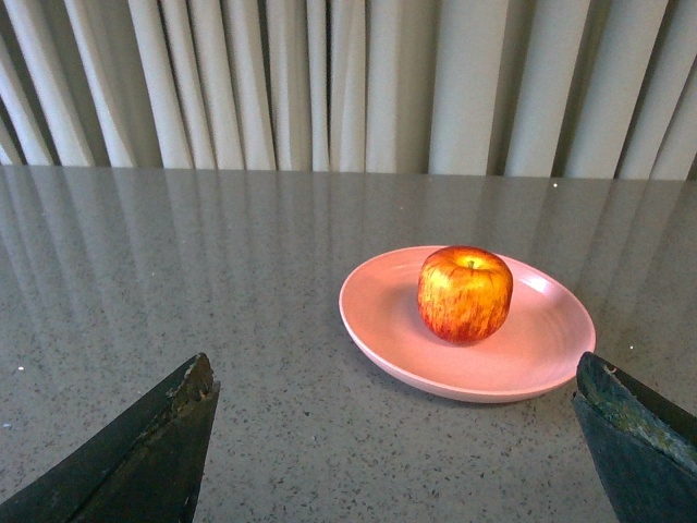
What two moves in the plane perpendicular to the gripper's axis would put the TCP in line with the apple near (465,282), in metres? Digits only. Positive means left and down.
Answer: [-0.073, 0.090]
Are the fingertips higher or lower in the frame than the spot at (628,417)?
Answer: higher
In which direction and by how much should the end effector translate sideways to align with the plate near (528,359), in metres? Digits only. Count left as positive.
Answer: -0.125
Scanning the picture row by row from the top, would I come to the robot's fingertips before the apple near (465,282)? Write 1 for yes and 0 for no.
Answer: 0
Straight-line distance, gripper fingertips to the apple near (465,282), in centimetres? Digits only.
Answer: 21.2
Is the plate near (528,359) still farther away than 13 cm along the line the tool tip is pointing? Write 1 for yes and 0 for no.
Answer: 1
